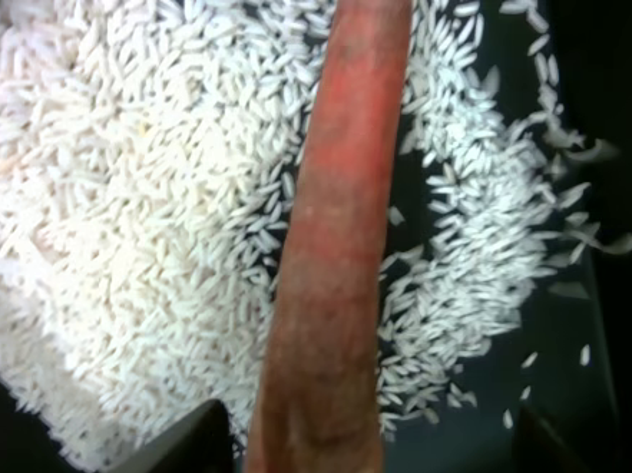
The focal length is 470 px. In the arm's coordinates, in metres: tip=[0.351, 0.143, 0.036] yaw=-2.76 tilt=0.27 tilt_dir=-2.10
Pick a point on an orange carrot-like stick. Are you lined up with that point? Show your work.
Orange carrot-like stick: pixel (331, 287)
Where the gripper would land: (358, 386)
Offset right in the picture ≈ -0.005 m
Offset up in the picture ≈ 0.023 m
Picture right, in the arm's axes = (cos(yaw), sin(yaw)) = (cos(-2.76), sin(-2.76)) = (-0.928, -0.372)
Picture up, in the arm's axes = (-sin(yaw), cos(yaw)) = (0.372, -0.928)
Move = offset right × picture right + offset up × picture up = -0.005 × (-0.928, -0.372) + 0.023 × (0.372, -0.928) = (0.013, -0.019) m
New position = tip + move = (0.351, 0.143) + (0.013, -0.019) = (0.364, 0.124) m
Length of the move = √(0.013² + (-0.019)²) = 0.023 m
Lined up (within 0.02 m)? 0.023 ≥ 0.02, so no
